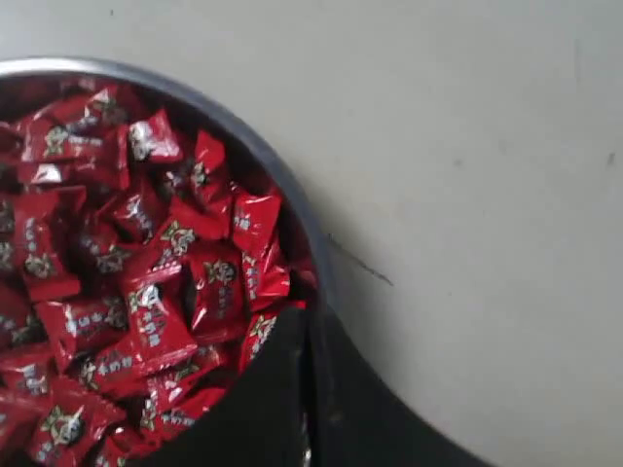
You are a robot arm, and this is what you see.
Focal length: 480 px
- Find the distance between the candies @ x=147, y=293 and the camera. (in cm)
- It's 20.3 cm away.
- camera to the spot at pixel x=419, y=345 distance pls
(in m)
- Approximately 0.226 m.
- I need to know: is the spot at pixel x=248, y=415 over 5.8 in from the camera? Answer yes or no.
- no
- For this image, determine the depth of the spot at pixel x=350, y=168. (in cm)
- Around 24.3 cm.
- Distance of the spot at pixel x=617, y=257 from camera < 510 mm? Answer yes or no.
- yes
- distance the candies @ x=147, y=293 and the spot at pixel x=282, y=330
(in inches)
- I get 4.7 in.
